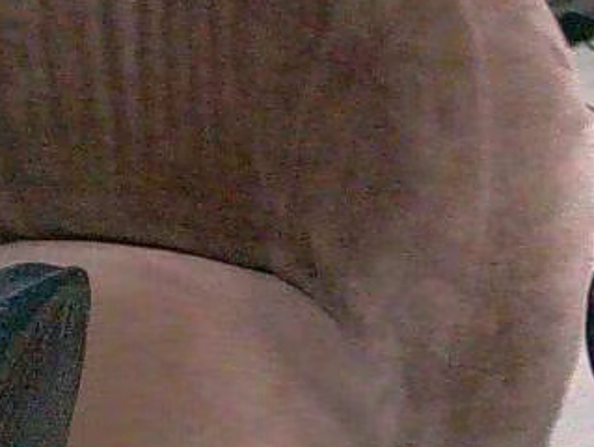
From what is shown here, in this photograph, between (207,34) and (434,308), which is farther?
(207,34)

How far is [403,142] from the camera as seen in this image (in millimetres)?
557

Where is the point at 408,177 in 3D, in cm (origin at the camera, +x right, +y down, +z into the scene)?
(7.9, -3.2, 54.4)

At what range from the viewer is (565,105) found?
51.7 centimetres

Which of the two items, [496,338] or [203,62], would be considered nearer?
[496,338]

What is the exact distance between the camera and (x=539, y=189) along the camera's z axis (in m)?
0.488

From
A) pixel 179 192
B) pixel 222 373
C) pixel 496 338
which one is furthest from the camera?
pixel 179 192

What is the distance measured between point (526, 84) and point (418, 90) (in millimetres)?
77

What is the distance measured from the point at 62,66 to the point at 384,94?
340 millimetres

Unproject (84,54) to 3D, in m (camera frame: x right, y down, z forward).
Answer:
(-0.208, -0.164, 0.735)

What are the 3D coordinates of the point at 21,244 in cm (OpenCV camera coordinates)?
(-30.5, 2.4, 82.7)

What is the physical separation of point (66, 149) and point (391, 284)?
1.277 ft

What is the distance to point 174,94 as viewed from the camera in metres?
0.722

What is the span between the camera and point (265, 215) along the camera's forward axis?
730 mm

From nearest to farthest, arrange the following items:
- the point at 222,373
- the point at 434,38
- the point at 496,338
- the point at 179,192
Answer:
the point at 496,338
the point at 434,38
the point at 222,373
the point at 179,192

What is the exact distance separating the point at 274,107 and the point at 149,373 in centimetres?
25.8

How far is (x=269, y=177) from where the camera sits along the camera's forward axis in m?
0.709

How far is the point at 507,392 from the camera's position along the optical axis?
19.16 inches

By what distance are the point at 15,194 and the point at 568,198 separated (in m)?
0.567

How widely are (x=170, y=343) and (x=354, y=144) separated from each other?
243 millimetres

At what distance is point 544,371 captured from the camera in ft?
1.562

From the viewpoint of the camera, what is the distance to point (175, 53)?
2.341 ft
